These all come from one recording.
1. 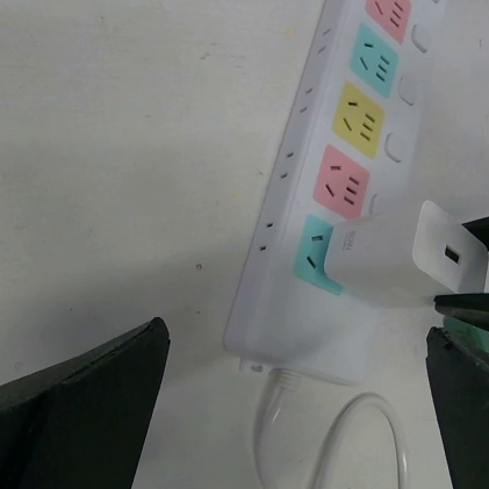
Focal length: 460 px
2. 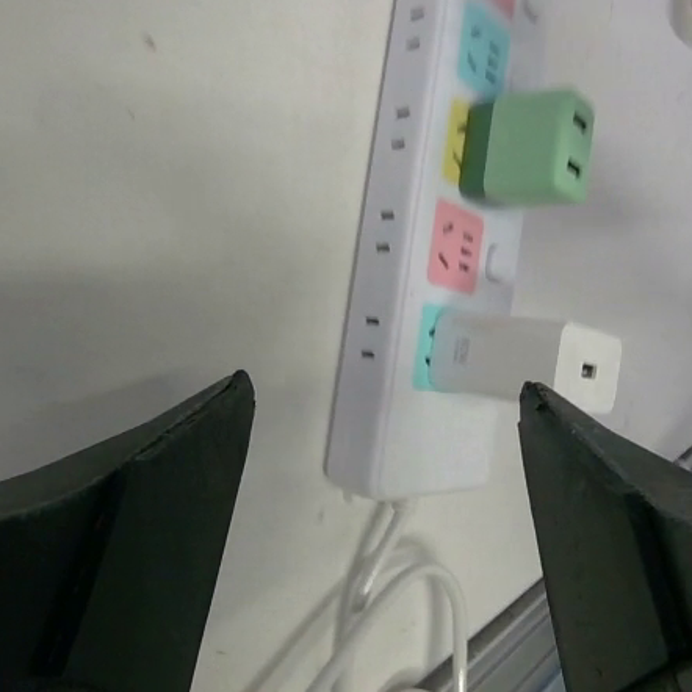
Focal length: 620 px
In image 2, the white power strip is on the right.
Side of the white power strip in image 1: right.
